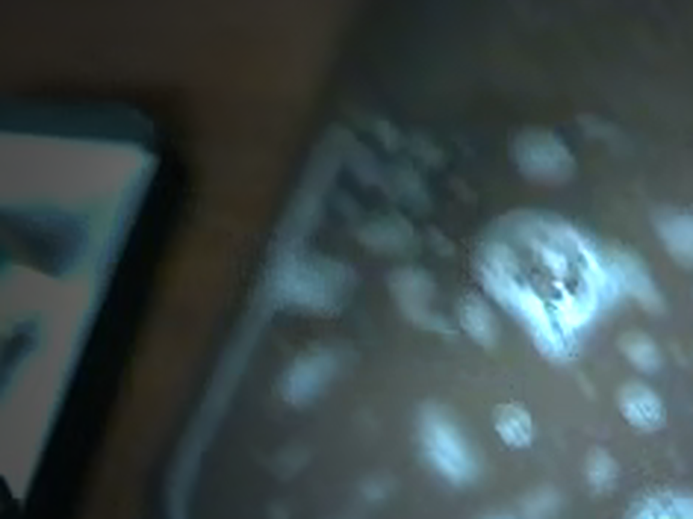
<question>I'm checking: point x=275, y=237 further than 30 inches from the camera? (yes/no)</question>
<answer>no</answer>
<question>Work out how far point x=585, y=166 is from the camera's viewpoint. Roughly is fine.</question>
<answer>roughly 15 inches</answer>
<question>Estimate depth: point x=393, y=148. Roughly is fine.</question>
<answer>roughly 17 inches</answer>
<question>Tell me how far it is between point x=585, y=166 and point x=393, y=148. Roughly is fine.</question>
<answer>roughly 4 inches</answer>
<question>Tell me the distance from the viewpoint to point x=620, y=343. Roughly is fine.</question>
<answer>roughly 14 inches</answer>
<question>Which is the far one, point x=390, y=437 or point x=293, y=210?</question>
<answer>point x=293, y=210</answer>
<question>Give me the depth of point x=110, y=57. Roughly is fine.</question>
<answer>roughly 21 inches</answer>
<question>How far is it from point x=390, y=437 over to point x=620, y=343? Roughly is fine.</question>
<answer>roughly 4 inches</answer>
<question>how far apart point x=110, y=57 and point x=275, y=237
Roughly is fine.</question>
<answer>roughly 7 inches</answer>
